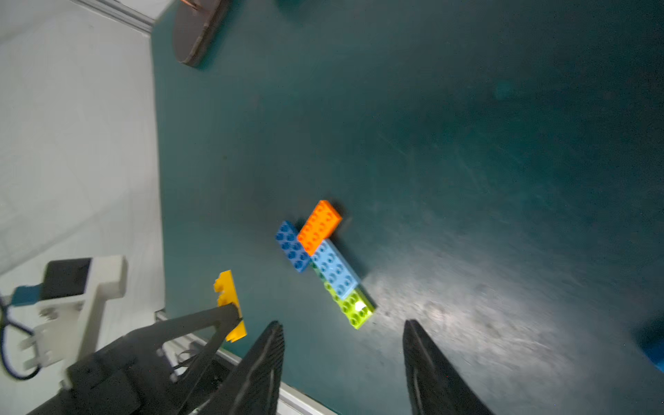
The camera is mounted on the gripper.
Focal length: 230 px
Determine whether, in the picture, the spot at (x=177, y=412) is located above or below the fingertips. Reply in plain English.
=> The spot at (x=177, y=412) appears below the fingertips in the picture.
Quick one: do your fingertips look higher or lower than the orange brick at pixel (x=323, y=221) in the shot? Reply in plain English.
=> In the shot, the fingertips appear lower than the orange brick at pixel (x=323, y=221).
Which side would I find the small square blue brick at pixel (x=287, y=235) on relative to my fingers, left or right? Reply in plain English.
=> The small square blue brick at pixel (x=287, y=235) is positioned to the gripper's left.
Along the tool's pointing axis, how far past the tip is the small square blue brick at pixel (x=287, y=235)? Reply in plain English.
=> The small square blue brick at pixel (x=287, y=235) lies ahead of the gripper tips, along the gripper axis, by 21.0 cm.
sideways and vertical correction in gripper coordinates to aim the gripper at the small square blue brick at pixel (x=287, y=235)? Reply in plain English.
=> The sideways and vertical offset from the gripper's axis to the small square blue brick at pixel (x=287, y=235) is 6.6 cm left and 9.2 cm down.
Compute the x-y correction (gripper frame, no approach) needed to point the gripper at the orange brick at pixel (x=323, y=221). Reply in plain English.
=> The in-plane displacement from the gripper axis to the orange brick at pixel (x=323, y=221) amounts to 1.4 cm left and 5.9 cm down.
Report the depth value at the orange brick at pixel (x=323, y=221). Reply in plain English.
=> The orange brick at pixel (x=323, y=221) has a depth from the camera of 29.3 cm.
